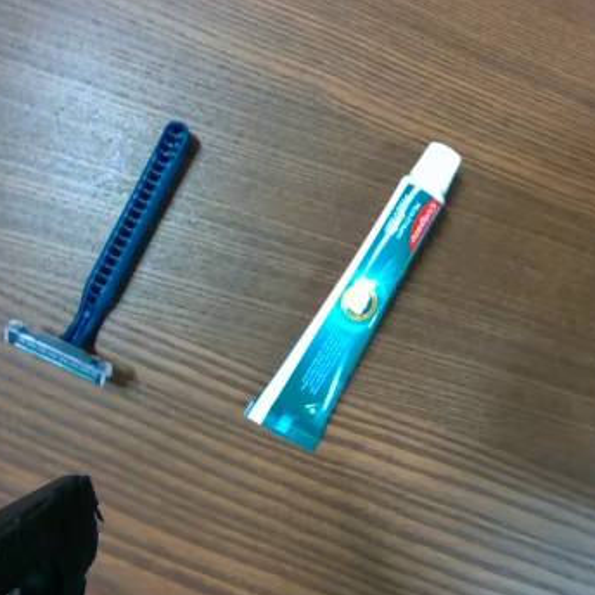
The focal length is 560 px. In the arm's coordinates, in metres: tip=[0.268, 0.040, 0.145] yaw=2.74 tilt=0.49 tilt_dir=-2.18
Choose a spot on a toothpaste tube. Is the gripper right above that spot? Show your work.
Toothpaste tube: pixel (289, 409)
Where the gripper would land: (328, 391)
Gap right in the image ≈ -0.016 m
Gap up in the image ≈ -0.009 m
Image right, in the arm's axes = (cos(yaw), sin(yaw)) = (cos(2.74), sin(2.74)) = (-0.920, 0.391)
Image up, in the arm's axes = (-sin(yaw), cos(yaw)) = (-0.391, -0.920)
Move = gap right × image right + gap up × image up = -0.016 × (-0.920, 0.391) + (-0.009) × (-0.391, -0.920) = (0.018, 0.002) m
New position = tip + move = (0.268, 0.040) + (0.018, 0.002) = (0.286, 0.042) m
Distance to move = √(0.018² + 0.002²) = 0.018 m
Lined up (within 0.02 m)? 0.018 < 0.02, so yes
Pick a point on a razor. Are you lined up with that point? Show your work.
Razor: pixel (66, 350)
Where the gripper would land: (328, 391)
Gap right in the image ≈ -0.105 m
Gap up in the image ≈ 0.017 m
Image right, in the arm's axes = (cos(yaw), sin(yaw)) = (cos(2.74), sin(2.74)) = (-0.920, 0.391)
Image up, in the arm's axes = (-sin(yaw), cos(yaw)) = (-0.391, -0.920)
Move = gap right × image right + gap up × image up = -0.105 × (-0.920, 0.391) + 0.017 × (-0.391, -0.920) = (0.090, -0.057) m
New position = tip + move = (0.268, 0.040) + (0.090, -0.057) = (0.358, -0.017) m
Distance to move = √(0.090² + (-0.057)²) = 0.107 m
Lined up (within 0.02 m)? 0.107 ≥ 0.02, so no
